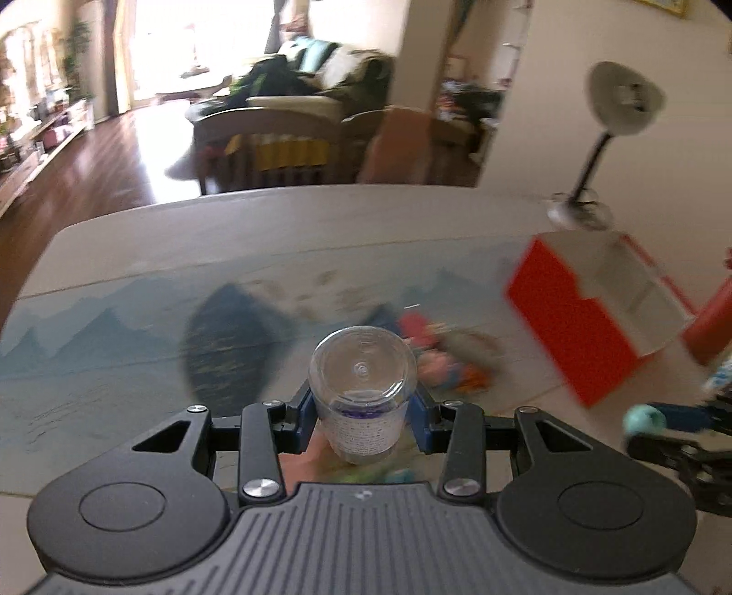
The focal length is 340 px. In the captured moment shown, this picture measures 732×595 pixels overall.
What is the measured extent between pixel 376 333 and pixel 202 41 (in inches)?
183.25

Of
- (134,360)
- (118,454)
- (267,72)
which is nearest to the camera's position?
(118,454)

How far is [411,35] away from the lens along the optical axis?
1.516m

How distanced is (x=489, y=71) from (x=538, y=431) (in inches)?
194.29

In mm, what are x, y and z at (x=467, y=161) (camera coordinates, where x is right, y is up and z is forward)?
(981, 1352, 2893)

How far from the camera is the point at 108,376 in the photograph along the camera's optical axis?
0.282 m

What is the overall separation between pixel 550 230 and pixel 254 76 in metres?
1.950

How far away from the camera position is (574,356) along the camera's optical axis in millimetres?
353

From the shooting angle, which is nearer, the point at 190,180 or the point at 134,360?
the point at 134,360

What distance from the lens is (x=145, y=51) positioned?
8.652 feet

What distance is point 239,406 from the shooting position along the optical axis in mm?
295

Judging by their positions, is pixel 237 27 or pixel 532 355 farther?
pixel 237 27

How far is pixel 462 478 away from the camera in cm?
6.4

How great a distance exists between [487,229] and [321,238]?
0.303 m

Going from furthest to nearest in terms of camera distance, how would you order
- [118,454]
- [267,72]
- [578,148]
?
[267,72] > [578,148] > [118,454]

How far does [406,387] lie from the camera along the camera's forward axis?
0.392 ft

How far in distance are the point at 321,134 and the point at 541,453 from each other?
97.3 cm

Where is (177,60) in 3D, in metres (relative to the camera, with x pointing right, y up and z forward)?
(-2.253, 2.995, 2.916)

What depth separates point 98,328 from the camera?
1.037 ft

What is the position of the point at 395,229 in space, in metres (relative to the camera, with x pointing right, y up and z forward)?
(0.051, 0.121, 0.529)

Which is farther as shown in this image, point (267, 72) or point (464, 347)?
point (267, 72)

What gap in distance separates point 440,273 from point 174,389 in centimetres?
36.6

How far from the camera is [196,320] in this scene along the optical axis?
1.156ft
